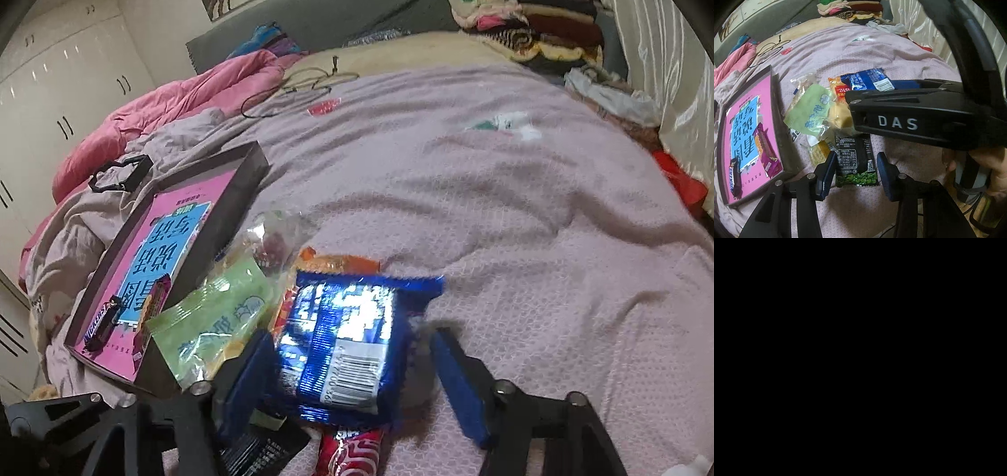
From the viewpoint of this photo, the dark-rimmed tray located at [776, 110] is 150 mm away.
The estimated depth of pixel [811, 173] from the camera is 76 mm.
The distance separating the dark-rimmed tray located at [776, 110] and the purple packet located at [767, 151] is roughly 72 mm.
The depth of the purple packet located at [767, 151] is 113 mm.
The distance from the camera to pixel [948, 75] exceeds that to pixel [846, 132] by 100 mm.
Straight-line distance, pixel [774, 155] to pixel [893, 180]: 157 mm.
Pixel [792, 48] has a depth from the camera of 317 mm.
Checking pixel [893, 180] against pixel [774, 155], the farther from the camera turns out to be pixel [774, 155].
